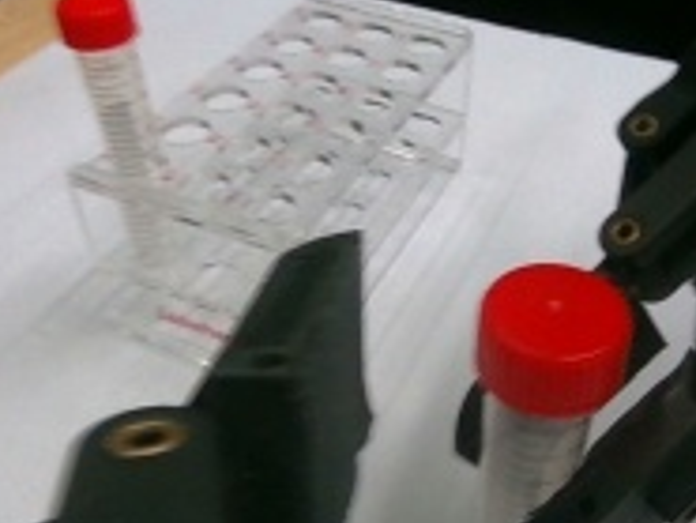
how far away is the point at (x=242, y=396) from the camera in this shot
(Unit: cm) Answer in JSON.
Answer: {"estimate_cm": 7.9}
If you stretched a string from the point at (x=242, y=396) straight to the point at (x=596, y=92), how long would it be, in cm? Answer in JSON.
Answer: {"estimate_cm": 40.5}
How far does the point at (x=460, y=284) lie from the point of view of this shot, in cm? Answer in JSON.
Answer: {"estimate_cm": 33.4}
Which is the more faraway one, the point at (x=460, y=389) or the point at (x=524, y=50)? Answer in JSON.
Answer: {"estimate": "point at (x=524, y=50)"}
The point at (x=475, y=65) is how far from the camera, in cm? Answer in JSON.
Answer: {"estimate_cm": 46.4}
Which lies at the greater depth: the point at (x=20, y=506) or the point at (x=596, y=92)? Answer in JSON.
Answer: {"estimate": "point at (x=596, y=92)"}
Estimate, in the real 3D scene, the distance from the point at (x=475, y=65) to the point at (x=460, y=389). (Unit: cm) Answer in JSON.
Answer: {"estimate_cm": 23.6}
